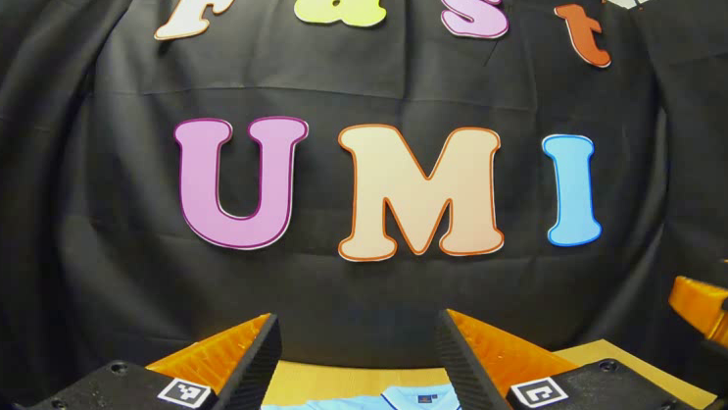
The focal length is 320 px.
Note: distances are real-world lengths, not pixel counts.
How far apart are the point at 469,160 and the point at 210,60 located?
66.3cm

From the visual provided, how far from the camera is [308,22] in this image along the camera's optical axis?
0.650 metres

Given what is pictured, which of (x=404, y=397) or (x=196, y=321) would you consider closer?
(x=404, y=397)

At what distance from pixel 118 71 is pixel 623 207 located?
1.406 m

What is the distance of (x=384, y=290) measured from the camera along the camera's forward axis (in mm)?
599

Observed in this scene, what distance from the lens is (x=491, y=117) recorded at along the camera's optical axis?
609mm

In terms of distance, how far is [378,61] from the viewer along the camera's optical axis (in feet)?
2.065

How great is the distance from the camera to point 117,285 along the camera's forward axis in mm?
569

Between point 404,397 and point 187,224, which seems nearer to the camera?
point 404,397

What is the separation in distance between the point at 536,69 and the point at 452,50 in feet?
0.724

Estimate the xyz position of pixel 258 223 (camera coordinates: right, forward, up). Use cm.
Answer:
(-20.7, 58.9, -4.3)

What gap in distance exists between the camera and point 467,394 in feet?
0.293

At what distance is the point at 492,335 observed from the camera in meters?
0.117

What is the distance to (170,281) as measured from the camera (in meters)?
0.592

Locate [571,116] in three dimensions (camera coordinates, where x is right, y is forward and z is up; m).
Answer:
(0.500, 0.604, 0.231)

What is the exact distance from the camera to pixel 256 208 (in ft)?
1.956

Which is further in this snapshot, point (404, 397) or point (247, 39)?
point (247, 39)

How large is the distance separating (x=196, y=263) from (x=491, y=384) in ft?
2.139

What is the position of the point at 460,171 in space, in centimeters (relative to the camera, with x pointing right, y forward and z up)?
(19.0, 59.6, 7.4)

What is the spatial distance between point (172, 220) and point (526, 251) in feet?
2.479

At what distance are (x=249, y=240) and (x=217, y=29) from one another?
2.055 ft
